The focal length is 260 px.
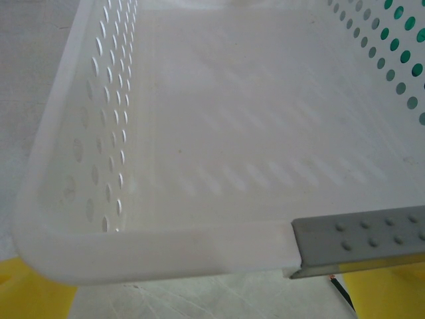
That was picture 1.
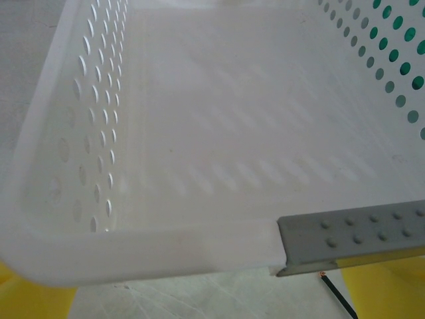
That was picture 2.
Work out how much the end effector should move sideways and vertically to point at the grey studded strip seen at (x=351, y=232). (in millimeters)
33 mm to the right; 30 mm up.
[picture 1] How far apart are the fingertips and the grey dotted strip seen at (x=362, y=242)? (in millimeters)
50 mm.
